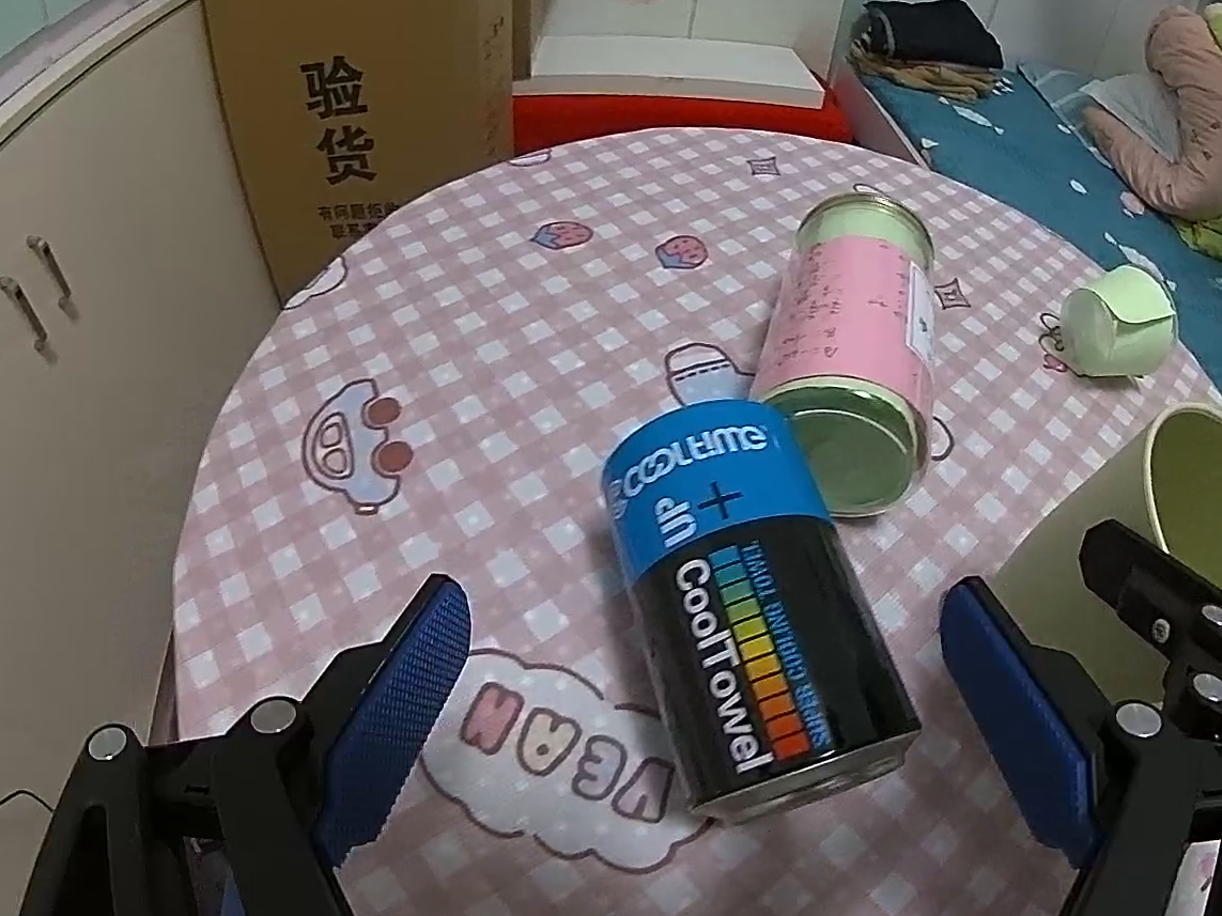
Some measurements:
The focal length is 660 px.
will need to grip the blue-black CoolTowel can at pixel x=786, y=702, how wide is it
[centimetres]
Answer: About 5.9 centimetres.
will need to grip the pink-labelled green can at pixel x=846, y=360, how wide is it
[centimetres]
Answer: About 6.3 centimetres.
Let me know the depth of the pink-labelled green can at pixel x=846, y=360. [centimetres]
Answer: The pink-labelled green can at pixel x=846, y=360 sits about 21.6 centimetres away.
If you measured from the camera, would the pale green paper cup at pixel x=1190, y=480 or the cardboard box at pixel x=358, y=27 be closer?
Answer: It's the pale green paper cup.
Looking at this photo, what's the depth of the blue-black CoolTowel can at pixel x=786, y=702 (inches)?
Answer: Looks like 5.5 inches.
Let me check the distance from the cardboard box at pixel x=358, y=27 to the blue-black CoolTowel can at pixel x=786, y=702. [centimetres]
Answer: Roughly 100.3 centimetres in a straight line.
